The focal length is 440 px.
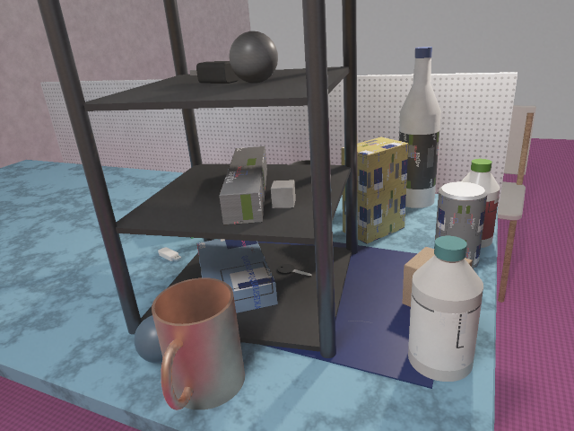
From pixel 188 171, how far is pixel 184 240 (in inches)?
6.80

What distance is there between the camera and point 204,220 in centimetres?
52.0

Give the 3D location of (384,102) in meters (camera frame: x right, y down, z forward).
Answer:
(0.234, -0.271, 1.048)

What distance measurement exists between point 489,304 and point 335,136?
65.6 cm

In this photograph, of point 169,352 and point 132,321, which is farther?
point 132,321

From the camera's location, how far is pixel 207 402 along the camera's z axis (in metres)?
0.453

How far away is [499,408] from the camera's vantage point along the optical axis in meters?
1.542

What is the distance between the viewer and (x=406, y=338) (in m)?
0.531

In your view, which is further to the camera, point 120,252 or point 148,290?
point 148,290

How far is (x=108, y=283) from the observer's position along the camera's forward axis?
70.1cm

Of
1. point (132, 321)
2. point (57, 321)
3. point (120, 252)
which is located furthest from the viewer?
point (57, 321)

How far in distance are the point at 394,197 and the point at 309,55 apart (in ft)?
1.426

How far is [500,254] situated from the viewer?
2478 millimetres

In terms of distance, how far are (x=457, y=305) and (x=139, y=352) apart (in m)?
0.353

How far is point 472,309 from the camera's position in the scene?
0.430 meters

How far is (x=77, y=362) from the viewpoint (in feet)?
1.760

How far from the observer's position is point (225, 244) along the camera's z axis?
694mm

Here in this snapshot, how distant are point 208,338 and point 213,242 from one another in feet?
0.959

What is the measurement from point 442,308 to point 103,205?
1.263 ft

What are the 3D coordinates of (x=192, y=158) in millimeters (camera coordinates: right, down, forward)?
(-157, -95, 723)

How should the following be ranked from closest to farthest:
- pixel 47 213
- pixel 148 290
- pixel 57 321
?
pixel 57 321
pixel 148 290
pixel 47 213

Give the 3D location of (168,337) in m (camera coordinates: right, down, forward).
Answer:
(-0.115, 0.118, 0.423)
